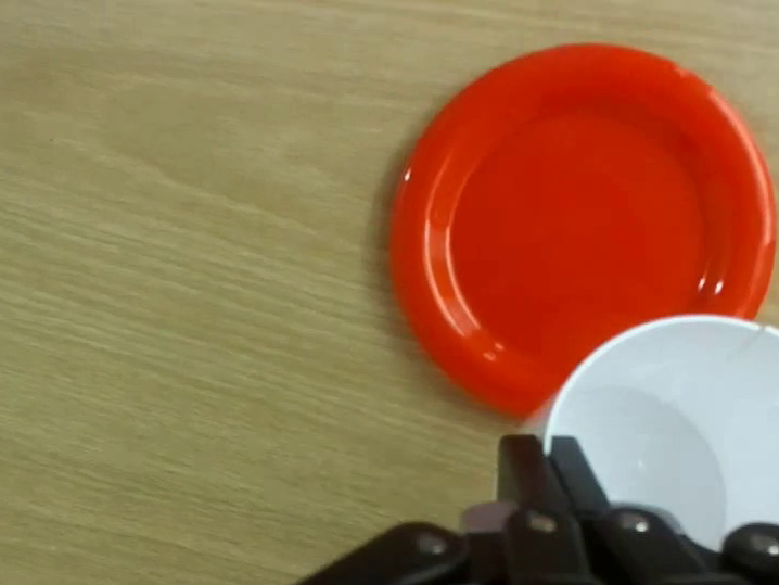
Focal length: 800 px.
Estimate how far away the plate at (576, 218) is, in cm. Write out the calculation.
True size ≈ 13.7 cm
Opposite edges: (394, 293), (752, 137)
Size in pixels = √((752 - 394)² + (293 - 137)²) = 391 px
Depth = focal length · true size / size in pixels = 800 · 13.7 / 391 = 28.0 cm
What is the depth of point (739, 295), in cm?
28.2
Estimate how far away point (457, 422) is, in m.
0.31
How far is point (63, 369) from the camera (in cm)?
33.8
